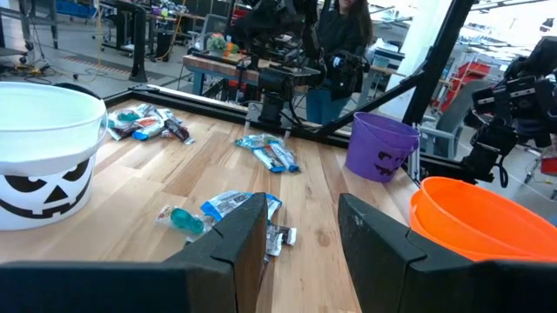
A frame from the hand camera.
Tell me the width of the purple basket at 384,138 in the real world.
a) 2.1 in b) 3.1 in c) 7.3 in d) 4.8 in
d

